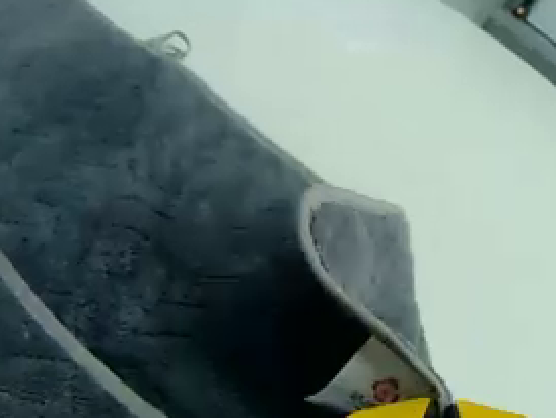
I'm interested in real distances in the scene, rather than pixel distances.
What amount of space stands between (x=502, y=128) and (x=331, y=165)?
0.304m

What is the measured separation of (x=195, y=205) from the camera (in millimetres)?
216

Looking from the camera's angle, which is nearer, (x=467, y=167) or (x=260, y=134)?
(x=260, y=134)

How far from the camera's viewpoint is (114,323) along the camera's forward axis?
15.9 cm

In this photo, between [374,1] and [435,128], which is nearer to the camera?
[435,128]

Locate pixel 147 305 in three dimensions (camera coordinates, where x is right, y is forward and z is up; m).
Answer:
(-0.056, 0.170, -0.038)

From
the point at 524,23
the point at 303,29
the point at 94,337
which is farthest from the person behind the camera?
the point at 524,23

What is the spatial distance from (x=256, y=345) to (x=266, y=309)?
20mm

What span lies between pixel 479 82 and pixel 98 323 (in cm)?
59.4

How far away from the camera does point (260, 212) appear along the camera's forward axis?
230 millimetres

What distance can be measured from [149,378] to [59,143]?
0.445 feet

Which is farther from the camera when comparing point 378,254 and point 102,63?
point 102,63

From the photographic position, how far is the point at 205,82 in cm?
30.5

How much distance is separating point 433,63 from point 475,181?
0.815ft

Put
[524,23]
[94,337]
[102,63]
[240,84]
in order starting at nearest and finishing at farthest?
[94,337] → [102,63] → [240,84] → [524,23]

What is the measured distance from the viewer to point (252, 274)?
0.655 feet

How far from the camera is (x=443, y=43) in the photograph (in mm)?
626

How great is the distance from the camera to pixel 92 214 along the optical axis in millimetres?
192

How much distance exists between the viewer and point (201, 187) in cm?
22.6

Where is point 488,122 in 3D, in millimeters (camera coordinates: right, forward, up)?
(247, 461, 106)

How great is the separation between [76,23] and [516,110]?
57.8 cm

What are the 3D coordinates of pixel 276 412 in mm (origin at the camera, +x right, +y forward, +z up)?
(-5, 157, -79)

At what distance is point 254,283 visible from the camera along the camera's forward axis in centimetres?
19.7
